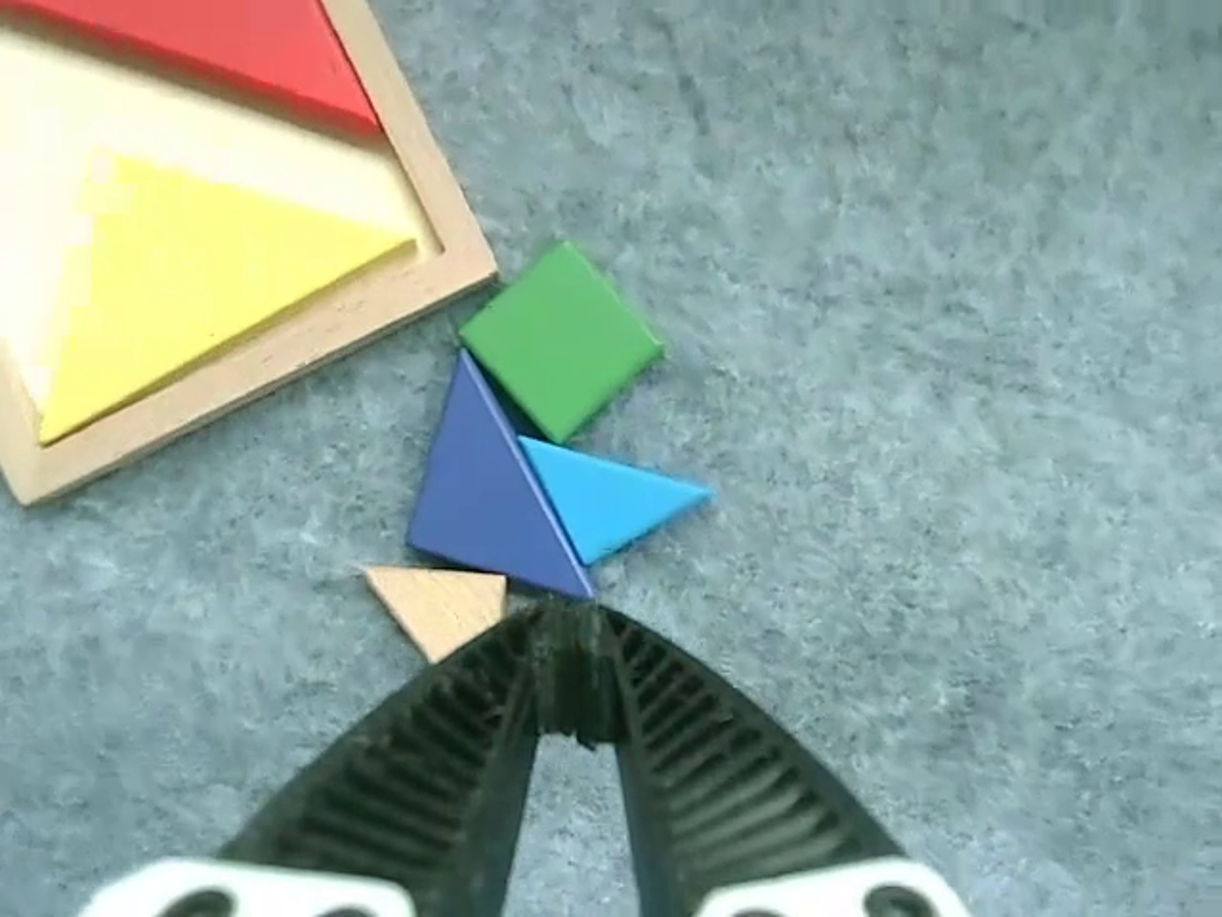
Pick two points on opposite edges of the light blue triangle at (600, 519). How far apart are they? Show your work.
Real span ≈ 2.4 cm
Opposite edges: (588, 563), (616, 462)
Span in pixels = sqrt((616 - 588)^2 + (563 - 462)^2) = 105 px
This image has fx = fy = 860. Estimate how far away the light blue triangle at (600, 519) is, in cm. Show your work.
Depth = focal length * real span / span in pixels = 860 * 2.4 / 105 = 19.7 cm
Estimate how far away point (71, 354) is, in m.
0.19
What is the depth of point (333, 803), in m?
0.08
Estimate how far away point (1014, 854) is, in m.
0.21
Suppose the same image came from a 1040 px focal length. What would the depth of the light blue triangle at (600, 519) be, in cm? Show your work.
Depth = focal length * real span / span in pixels = 1040 * 2.4 / 105 = 23.8 cm
